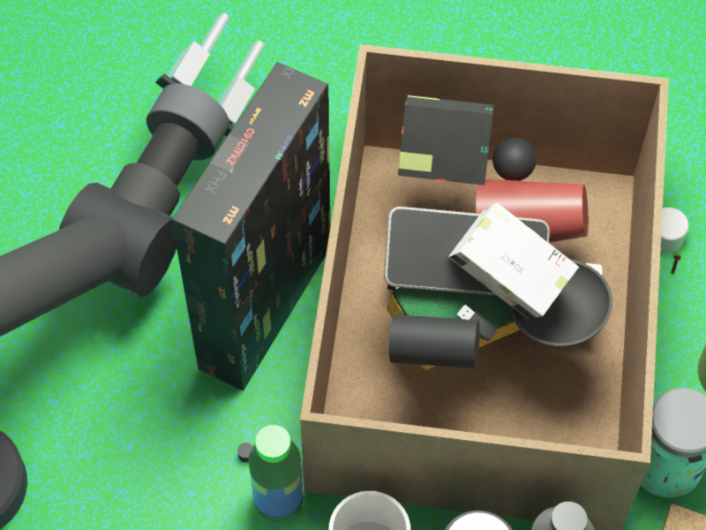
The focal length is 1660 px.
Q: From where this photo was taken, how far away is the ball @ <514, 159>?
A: Approx. 1.6 metres
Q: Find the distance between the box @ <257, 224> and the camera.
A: Approx. 1.4 metres
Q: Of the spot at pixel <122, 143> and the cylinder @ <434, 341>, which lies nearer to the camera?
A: The cylinder @ <434, 341>
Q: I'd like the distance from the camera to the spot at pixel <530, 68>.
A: Approx. 1.6 metres
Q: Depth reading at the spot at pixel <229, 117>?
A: Approx. 1.7 metres
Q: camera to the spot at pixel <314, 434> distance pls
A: Approx. 1.4 metres
